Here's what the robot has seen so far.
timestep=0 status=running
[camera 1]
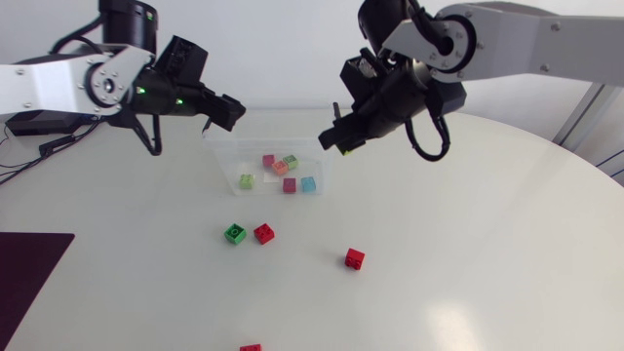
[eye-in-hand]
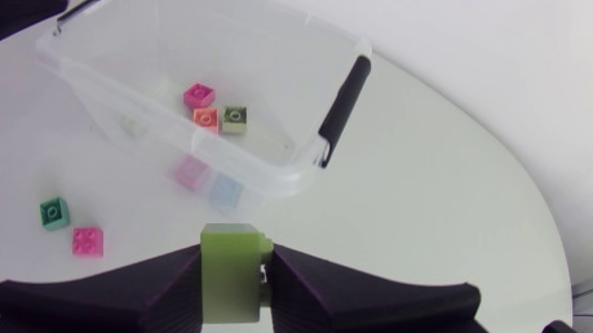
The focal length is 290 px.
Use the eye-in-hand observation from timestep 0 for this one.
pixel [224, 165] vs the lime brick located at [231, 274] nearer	The lime brick located at [231, 274].
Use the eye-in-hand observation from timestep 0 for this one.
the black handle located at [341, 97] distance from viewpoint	20.1 cm.
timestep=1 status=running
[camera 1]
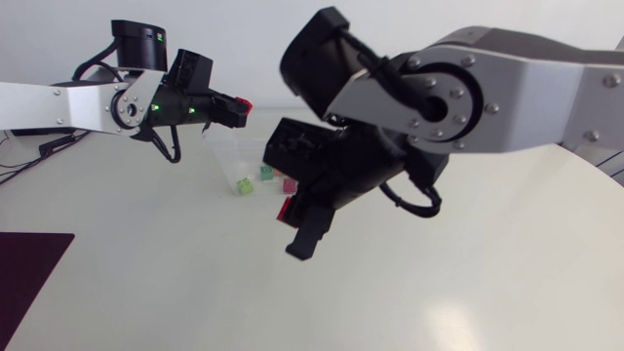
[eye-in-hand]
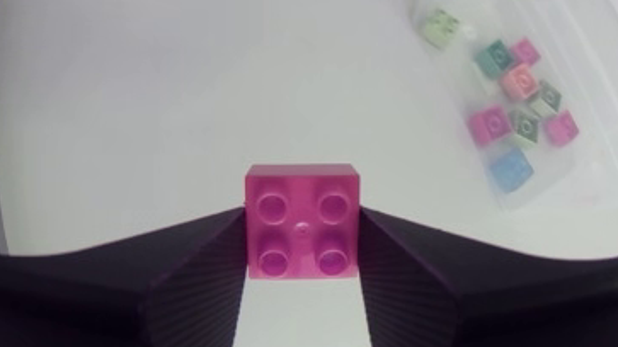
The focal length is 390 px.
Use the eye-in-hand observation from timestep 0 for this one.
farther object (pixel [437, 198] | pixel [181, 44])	Pixel [437, 198].
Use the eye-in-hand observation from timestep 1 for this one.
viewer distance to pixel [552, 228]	35.1 cm.
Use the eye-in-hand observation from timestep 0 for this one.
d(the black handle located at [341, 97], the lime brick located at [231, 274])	14.9 cm.
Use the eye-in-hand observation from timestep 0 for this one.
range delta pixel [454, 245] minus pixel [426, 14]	-7.0 cm.
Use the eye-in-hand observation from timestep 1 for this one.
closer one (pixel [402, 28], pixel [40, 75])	Pixel [40, 75].
